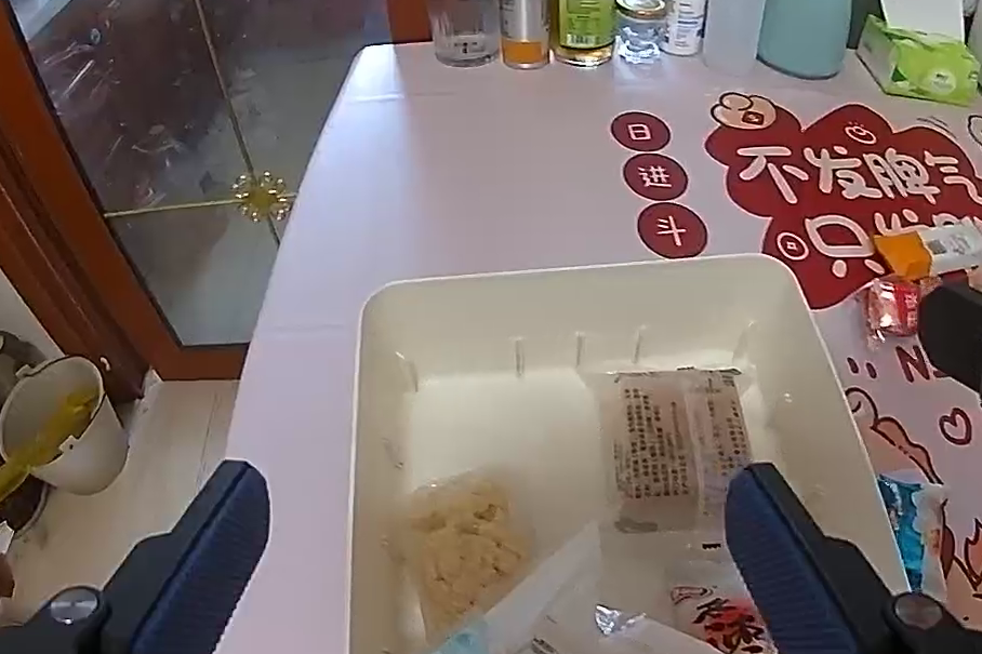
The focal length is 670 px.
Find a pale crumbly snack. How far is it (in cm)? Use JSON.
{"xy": [461, 541], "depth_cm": 31.9}
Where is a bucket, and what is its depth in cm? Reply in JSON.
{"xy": [60, 427], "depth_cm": 108.1}
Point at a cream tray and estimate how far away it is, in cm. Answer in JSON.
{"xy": [581, 275], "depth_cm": 36.3}
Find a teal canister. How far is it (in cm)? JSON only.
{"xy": [806, 11], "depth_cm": 59.9}
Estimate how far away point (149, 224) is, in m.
1.012
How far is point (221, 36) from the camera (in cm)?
76.8
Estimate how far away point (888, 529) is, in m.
0.247
